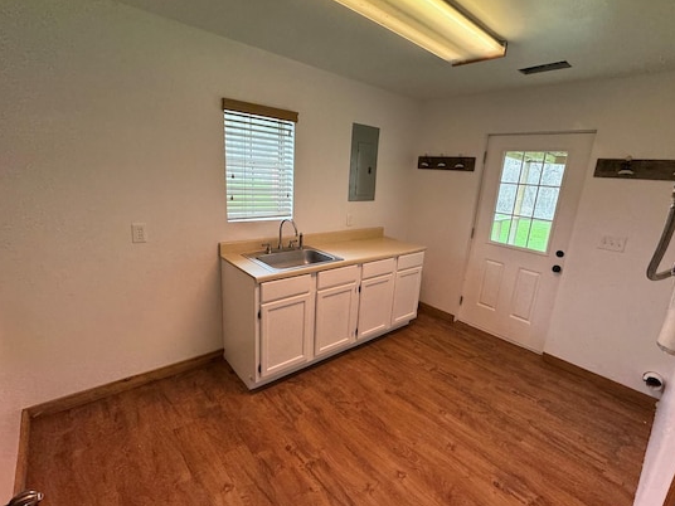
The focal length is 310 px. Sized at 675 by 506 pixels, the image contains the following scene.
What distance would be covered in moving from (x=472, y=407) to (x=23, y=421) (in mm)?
2686

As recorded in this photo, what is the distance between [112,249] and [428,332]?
8.92 ft

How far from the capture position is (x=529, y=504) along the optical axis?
150 centimetres

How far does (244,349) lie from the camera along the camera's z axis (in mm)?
2251

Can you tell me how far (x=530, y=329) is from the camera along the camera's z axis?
2.83 meters

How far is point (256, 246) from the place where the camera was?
258 cm

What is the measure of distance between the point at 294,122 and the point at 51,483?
2.54 meters

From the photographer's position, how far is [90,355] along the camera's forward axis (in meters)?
2.06

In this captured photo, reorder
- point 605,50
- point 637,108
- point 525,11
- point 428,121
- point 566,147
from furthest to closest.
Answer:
point 428,121 → point 566,147 → point 637,108 → point 605,50 → point 525,11

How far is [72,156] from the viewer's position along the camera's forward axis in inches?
70.9

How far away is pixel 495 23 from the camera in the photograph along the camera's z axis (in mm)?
1601

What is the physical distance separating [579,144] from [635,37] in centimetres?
95

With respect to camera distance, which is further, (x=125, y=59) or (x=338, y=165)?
(x=338, y=165)

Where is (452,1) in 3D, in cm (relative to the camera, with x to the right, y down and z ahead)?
(57, -123, 148)

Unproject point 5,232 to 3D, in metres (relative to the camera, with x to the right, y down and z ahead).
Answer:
(-1.67, -0.11, 1.70)

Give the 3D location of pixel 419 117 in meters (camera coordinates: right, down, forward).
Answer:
(0.94, -1.52, 3.43)

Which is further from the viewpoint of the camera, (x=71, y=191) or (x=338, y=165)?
(x=338, y=165)

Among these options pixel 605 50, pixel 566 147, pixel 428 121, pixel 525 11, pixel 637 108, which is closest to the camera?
pixel 525 11

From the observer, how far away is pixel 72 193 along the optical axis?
1.83m

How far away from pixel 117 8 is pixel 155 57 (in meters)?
0.25

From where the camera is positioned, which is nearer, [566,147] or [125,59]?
[125,59]

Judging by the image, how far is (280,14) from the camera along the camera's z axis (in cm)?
173

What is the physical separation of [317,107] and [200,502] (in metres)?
2.69
